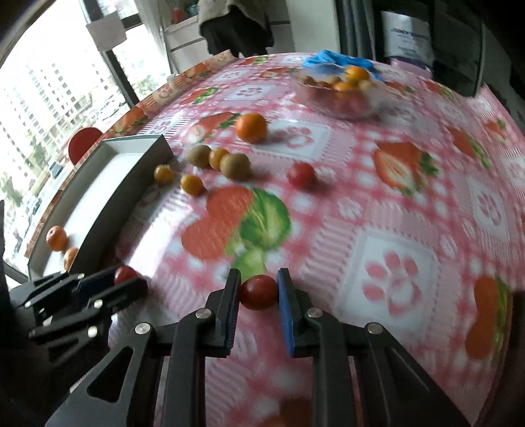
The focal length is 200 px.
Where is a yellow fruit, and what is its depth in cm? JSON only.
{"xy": [192, 184], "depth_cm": 17.7}
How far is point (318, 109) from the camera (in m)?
0.208
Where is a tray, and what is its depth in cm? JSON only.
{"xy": [102, 193], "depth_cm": 23.6}
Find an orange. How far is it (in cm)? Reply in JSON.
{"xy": [250, 128], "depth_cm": 19.1}
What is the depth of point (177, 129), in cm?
28.1
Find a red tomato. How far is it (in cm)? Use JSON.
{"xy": [259, 291], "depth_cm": 10.8}
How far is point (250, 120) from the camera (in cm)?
18.9
